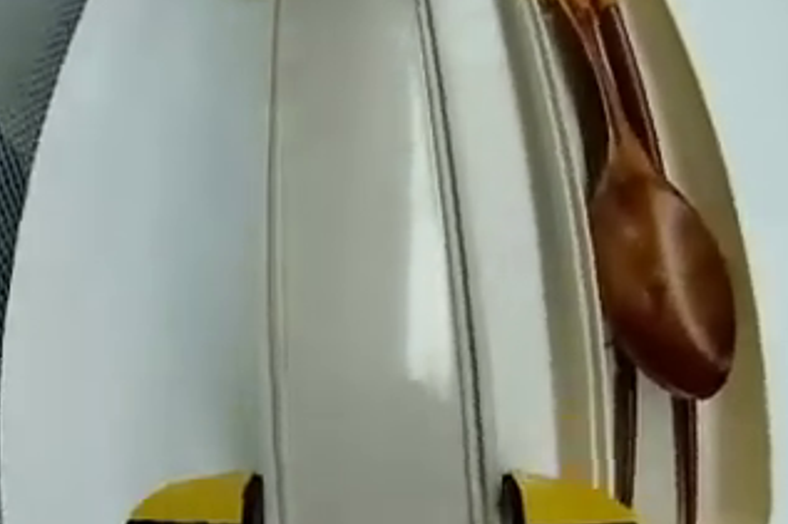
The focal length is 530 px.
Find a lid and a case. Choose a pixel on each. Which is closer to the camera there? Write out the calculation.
Lid: at (381, 286), depth: about 13.4 cm
Case: at (742, 286), depth: about 11.3 cm
Depths: 11.3 < 13.4
Answer: case
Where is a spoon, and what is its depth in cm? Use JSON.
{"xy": [659, 262], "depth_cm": 11.3}
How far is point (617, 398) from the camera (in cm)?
12.2
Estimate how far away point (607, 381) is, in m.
0.124
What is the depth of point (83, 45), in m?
0.167
